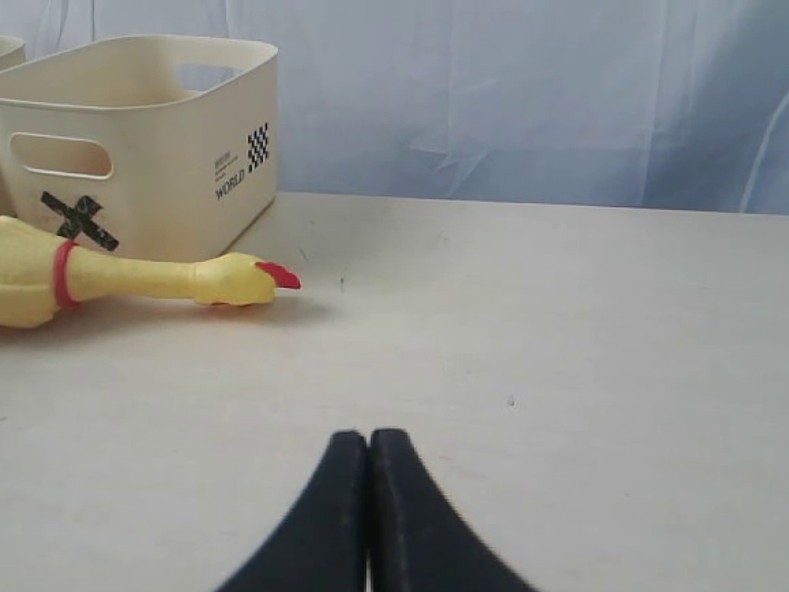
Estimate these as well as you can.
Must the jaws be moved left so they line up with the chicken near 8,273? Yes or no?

yes

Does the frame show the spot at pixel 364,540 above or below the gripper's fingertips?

below

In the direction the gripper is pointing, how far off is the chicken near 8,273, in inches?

about 13.0 inches

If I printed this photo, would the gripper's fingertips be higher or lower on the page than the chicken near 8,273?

lower

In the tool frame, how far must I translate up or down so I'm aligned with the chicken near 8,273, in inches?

down: 2.7 inches

